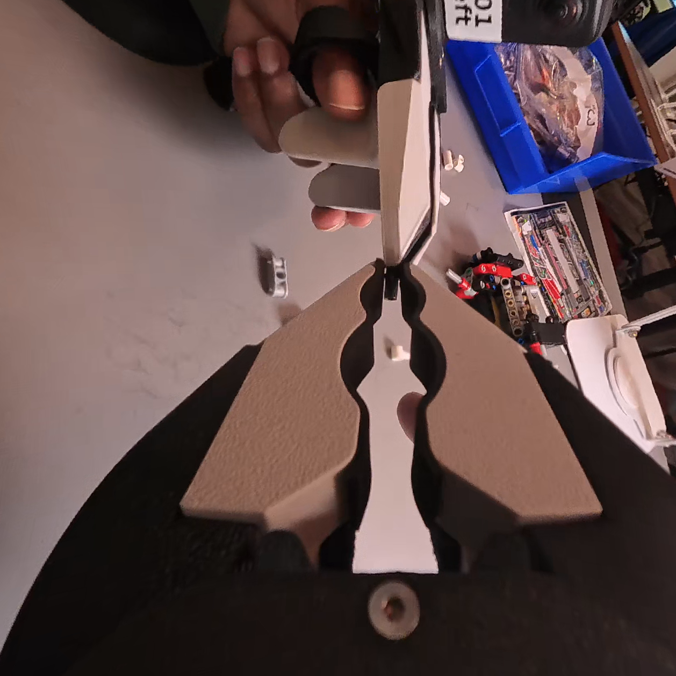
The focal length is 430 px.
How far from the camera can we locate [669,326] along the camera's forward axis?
1.672 meters

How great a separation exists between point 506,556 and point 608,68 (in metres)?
0.744

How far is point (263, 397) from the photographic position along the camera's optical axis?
8.6 cm

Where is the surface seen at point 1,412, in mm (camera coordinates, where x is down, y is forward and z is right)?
(24, 165, -110)

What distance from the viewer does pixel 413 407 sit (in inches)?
5.93

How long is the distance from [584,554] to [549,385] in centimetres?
3.3

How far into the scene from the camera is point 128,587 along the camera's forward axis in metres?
0.062

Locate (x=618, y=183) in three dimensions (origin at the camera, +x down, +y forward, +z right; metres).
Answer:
(-1.279, 3.196, 2.338)

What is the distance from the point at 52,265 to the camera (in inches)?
7.25

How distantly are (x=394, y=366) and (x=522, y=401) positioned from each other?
0.648 ft

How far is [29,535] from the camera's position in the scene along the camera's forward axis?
0.529ft

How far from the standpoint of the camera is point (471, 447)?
7.2cm

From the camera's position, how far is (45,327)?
0.178 metres

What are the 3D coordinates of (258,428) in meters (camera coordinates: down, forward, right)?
(0.016, 0.081, -0.013)

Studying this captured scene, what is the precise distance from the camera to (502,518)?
6.4cm
